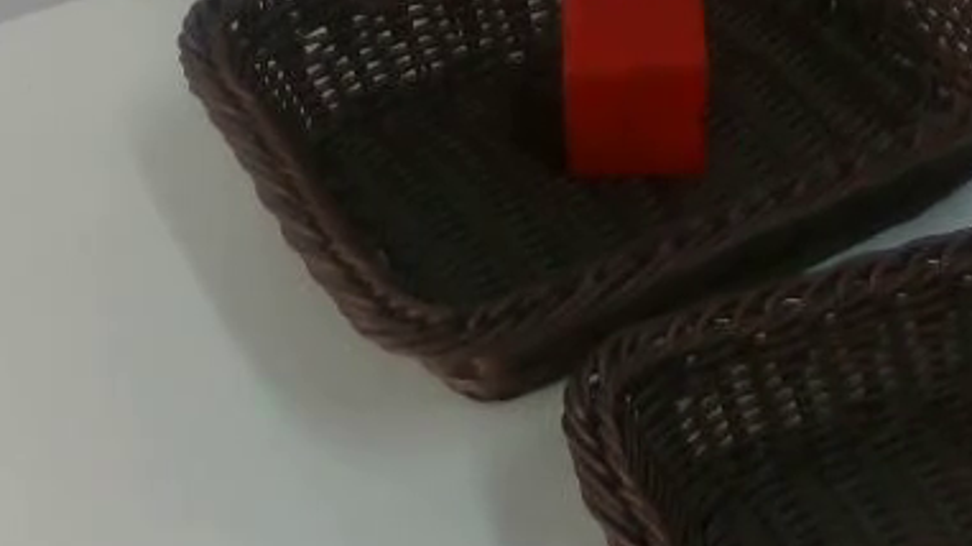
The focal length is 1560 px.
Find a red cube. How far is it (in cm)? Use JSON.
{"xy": [633, 77], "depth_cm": 52.5}
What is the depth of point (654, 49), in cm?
52.9
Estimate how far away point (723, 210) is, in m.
0.48
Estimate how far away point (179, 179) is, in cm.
59.2
